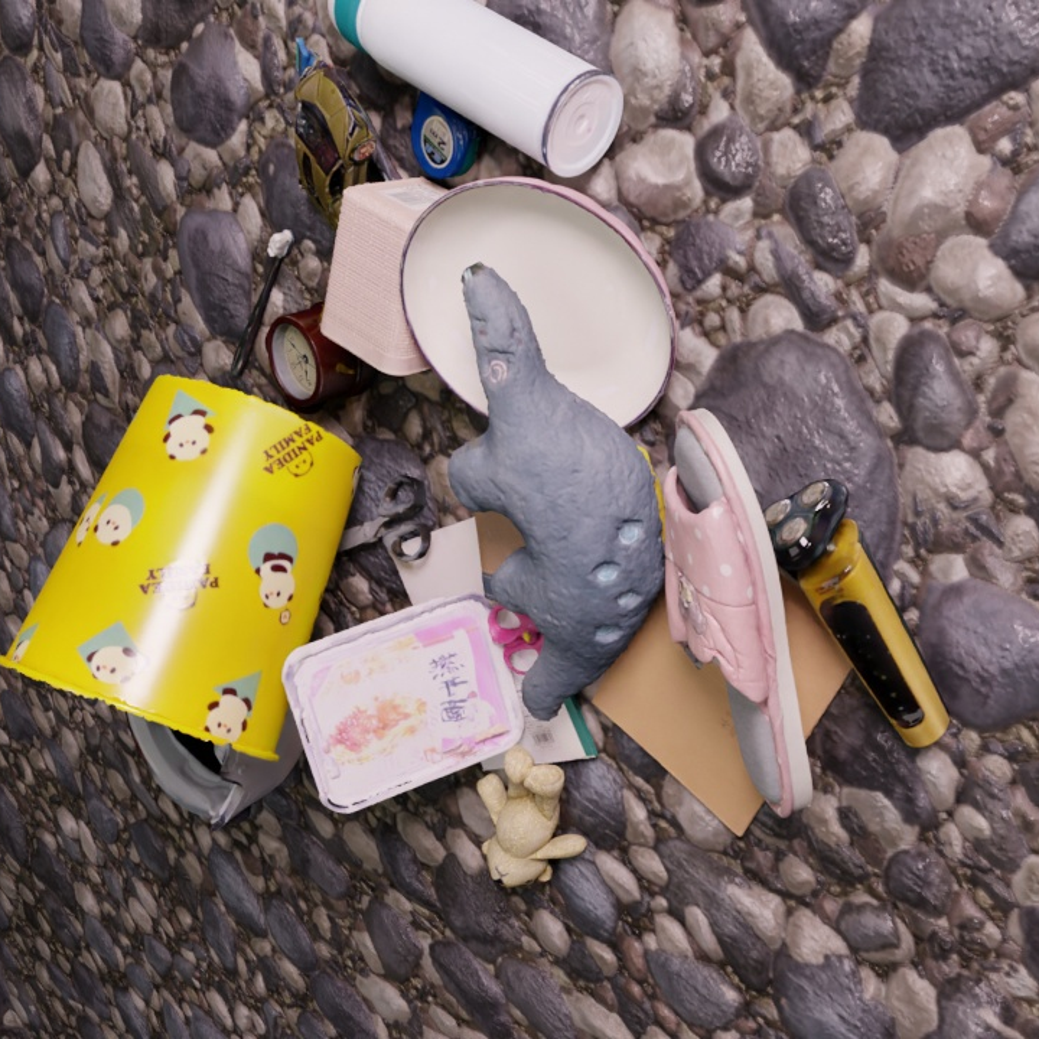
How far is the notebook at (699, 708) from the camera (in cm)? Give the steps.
Opposite edges: (797, 589), (659, 763)
Actual span parallel to the image plane ≈ 15.2 cm
Span in the image = √((797 - 659)² + (763 - 589)²) = 222 px
Focal length ≈ 1320 px
Distance from the camera = focal length · actual span / span in the image = 1320 · 15.2 / 222 = 90.4 cm
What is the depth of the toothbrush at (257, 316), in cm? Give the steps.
Opposite edges: (287, 228), (230, 377)
Actual span parallel to the image plane ≈ 13.8 cm
Span in the image = √((287 - 230)² + (377 - 228)²) = 160 px
Distance from the camera = focal length · actual span / span in the image = 1320 · 13.8 / 160 = 113.8 cm
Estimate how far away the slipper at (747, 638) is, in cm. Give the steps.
Opposite edges: (708, 410), (770, 806)
Actual span parallel to the image plane ≈ 24.6 cm
Span in the image = √((770 - 708)² + (806 - 410)²) = 401 px
Distance from the camera = focal length · actual span / span in the image = 1320 · 24.6 / 401 = 81.0 cm
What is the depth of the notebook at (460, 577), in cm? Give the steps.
Opposite edges: (432, 530), (560, 763)
Actual span parallel to the image plane ≈ 21.6 cm
Span in the image = √((560 - 432)² + (763 - 530)²) = 266 px
Distance from the camera = focal length · actual span / span in the image = 1320 · 21.6 / 266 = 107.2 cm
